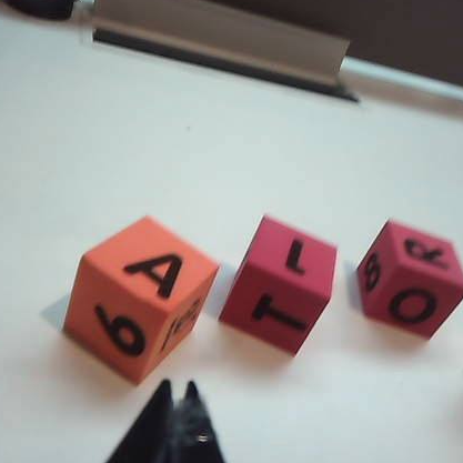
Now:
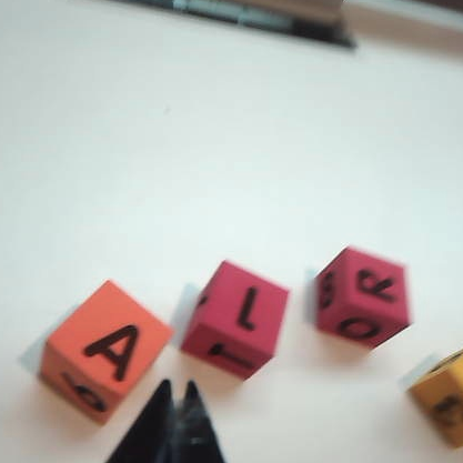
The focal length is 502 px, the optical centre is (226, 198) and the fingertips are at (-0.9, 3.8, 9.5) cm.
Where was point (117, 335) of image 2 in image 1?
[160, 260]
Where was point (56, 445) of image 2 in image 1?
[80, 405]
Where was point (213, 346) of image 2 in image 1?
[259, 302]
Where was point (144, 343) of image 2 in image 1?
[190, 270]
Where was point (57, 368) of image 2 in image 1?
[91, 296]
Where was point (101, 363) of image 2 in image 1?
[144, 282]
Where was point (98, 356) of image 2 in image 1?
[140, 275]
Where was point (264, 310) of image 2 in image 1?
[313, 259]
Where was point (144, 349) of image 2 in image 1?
[190, 274]
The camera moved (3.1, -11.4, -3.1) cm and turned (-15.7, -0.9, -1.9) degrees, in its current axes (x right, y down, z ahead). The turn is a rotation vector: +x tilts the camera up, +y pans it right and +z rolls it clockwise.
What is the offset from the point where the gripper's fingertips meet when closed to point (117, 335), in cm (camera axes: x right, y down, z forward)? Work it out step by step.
Same point in image 1: (160, 260)
Lens distortion: small
With the camera's turn undone = (160, 260) rotated by (15.7, 0.9, 1.9) degrees = (168, 119)
Disparity in y = 119 − 335 = -216 px
Pixels from centre = 119 − 198 = -79 px
Depth = (focal length × move down − pixels from centre × move ahead) / disparity = (502 × (-11.4) − (-79) × (-3.1)) / (-216) = (-5722.8 − 244.9) / (-216) = -5967.7 / (-216) = 27.6 cm
Right of the camera = (x − centre x) × depth / focal length = (117 − 226) × 27.6 / 502 = -6.0 cm
Down from the camera = (y − centre y) × depth / focal length = (335 − 198) × 27.6 / 502 = 7.5 cm
Offset = (right, down, depth) − fingertips = (-6.0, 7.5, 27.6) − (-0.9, 3.8, 9.5) = (-5.1, 3.7, 18.1) cm
Between the fingers? no
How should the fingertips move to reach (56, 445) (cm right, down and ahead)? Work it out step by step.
Same point in image 1: (80, 405)
Lens distortion: small
With the camera's turn undone = (80, 405) rotated by (15.7, 0.9, 1.9) degrees = (94, 252)
Disparity in y = 252 − 445 = -193 px
Pixels from centre = 252 − 198 = 54 px
Depth = (focal length × move down − pixels from centre × move ahead) / disparity = (502 × (-11.4) − 54 × (-3.1)) / (-193) = (-5722.8 − (-167.4)) / (-193) = -5555.4 / (-193) = 28.8 cm
Right of the camera ≈ -9.7 cm
Down from the camera ≈ 14.0 cm
Offset = (right, down, depth) − fingertips = (-9.7, 14.0, 28.8) − (-0.9, 3.8, 9.5) = (-8.8, 10.2, 19.3) cm
Between the fingers? no
